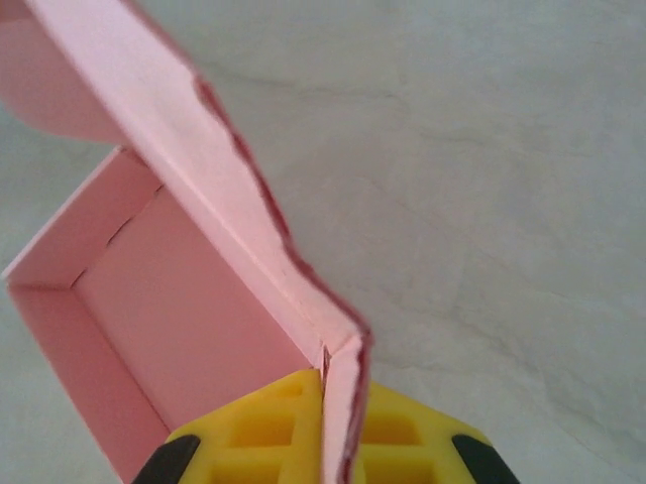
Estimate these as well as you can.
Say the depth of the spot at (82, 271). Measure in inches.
9.6 inches.
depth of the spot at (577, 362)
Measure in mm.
213 millimeters.
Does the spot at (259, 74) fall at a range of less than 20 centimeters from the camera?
Nope.
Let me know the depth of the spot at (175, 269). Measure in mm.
238 millimeters.
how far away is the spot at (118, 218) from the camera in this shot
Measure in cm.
23.5 centimeters.
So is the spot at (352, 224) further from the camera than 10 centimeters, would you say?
Yep.
